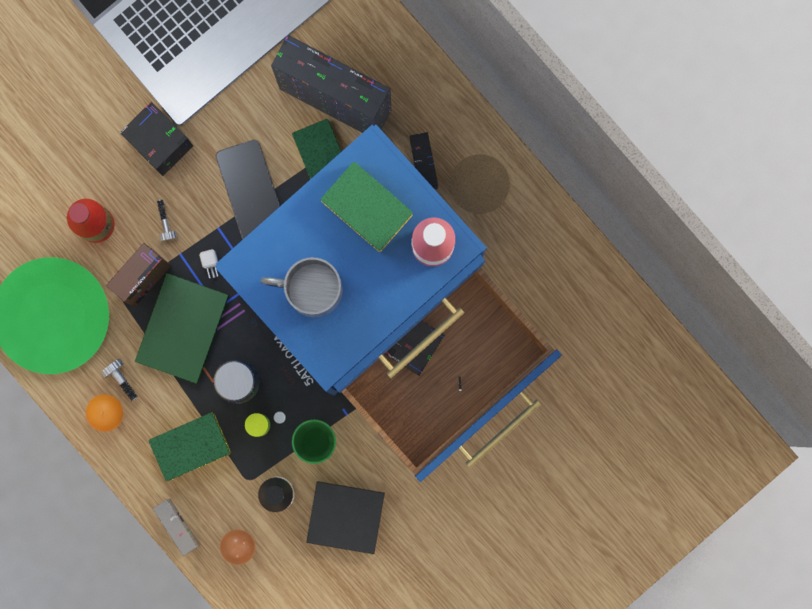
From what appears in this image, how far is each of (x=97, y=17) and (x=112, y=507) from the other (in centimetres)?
106.3

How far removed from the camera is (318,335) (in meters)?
3.94

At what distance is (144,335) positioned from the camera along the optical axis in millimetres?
4378

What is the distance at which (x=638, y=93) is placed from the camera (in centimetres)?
509.3

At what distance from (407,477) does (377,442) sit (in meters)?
0.07

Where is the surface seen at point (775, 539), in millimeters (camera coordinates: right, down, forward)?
(681, 433, 5055)

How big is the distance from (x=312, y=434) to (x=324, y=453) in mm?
41

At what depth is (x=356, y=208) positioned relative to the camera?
391.8cm

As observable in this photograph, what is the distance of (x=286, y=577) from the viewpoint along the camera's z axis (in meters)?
4.38

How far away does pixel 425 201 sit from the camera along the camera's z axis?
3.95 metres

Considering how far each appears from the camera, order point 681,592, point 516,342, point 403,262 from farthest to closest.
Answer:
point 681,592
point 516,342
point 403,262

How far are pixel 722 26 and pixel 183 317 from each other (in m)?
1.30

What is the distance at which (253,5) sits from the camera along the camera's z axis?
14.473 feet

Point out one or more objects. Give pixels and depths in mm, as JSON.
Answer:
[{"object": "charger", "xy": [209, 261], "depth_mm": 4370}, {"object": "box", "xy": [331, 86], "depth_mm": 4125}]

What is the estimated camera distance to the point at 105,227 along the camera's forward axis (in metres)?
4.31

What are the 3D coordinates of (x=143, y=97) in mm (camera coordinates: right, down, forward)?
(-423, -332, 4416)

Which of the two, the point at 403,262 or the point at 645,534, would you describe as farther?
the point at 645,534

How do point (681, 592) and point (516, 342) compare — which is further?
point (681, 592)
